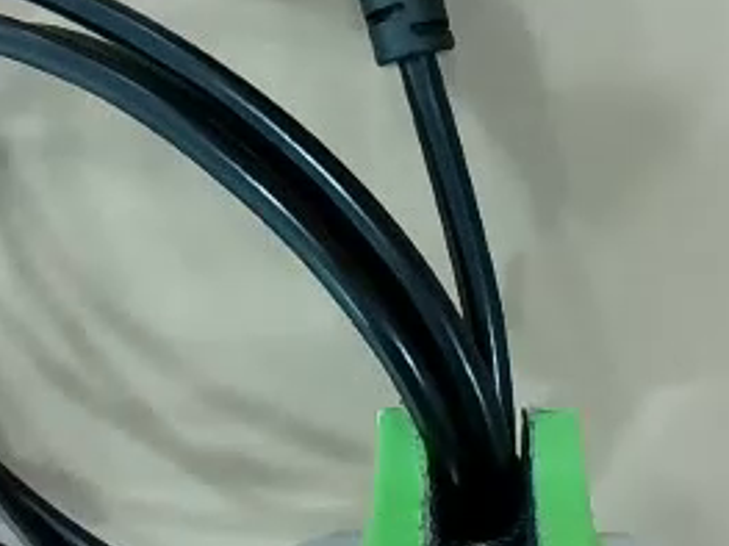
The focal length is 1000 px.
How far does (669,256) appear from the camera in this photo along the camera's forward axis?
0.17 metres

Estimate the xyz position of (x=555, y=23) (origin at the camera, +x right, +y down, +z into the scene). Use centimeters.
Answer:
(3.1, -4.1, 16.1)

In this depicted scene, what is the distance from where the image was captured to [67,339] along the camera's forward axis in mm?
216

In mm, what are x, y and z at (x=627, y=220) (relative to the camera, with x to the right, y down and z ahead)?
(45, -9, 168)

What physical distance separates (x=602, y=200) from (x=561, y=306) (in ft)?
0.07

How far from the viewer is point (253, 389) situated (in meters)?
0.20

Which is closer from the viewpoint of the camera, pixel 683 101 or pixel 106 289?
pixel 683 101

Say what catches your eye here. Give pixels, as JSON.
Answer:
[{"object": "cord", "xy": [187, 120]}]

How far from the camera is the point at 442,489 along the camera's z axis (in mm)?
143

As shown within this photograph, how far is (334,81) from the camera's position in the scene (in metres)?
0.18

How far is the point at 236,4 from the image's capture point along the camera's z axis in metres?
0.18

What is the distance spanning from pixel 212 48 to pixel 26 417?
4.04 inches

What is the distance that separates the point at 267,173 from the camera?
135 mm

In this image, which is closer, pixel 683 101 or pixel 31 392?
pixel 683 101

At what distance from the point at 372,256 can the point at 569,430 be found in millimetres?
36

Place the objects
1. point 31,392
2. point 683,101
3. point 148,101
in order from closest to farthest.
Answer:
1. point 148,101
2. point 683,101
3. point 31,392

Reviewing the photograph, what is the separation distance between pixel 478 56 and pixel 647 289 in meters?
0.05

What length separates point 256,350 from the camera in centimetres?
20.1
